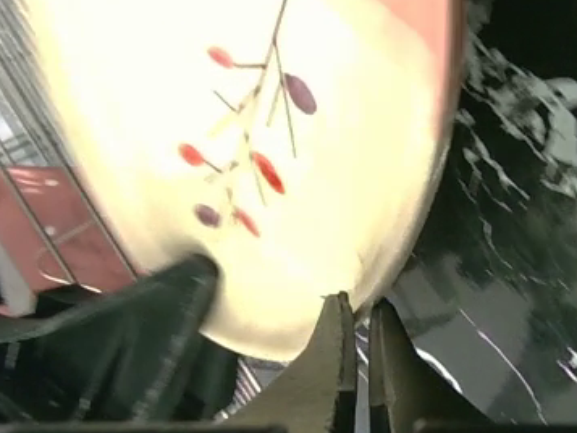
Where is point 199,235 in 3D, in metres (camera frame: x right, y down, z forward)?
(-0.030, 0.006, 0.224)

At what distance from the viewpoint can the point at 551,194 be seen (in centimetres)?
14.3

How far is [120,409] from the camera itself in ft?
0.763

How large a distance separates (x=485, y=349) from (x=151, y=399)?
116mm

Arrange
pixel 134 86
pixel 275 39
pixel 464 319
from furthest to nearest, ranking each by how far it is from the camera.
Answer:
pixel 134 86 > pixel 464 319 > pixel 275 39

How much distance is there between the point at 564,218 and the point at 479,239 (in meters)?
0.035

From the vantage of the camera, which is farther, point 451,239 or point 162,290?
point 162,290

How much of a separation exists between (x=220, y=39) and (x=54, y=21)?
79 millimetres

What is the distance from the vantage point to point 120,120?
9.33 inches

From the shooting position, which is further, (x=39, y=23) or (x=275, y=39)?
(x=39, y=23)

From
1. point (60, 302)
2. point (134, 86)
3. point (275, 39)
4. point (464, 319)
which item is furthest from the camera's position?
point (60, 302)

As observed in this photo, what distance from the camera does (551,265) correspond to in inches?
6.10

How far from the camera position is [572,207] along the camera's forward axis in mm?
139

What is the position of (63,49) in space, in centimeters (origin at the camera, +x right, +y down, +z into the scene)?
(-8.0, -6.0, 24.0)

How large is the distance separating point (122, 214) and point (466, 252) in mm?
126

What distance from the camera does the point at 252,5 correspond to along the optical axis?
17.6 cm

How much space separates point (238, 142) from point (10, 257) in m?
0.207

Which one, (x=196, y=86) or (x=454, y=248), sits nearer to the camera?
(x=454, y=248)

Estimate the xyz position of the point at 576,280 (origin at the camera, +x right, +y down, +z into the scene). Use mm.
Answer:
(72, 16, 150)

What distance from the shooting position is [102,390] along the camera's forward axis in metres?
0.235

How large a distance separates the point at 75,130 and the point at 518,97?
0.168 meters

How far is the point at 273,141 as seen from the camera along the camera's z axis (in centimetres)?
18.9

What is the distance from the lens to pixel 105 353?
23.5cm
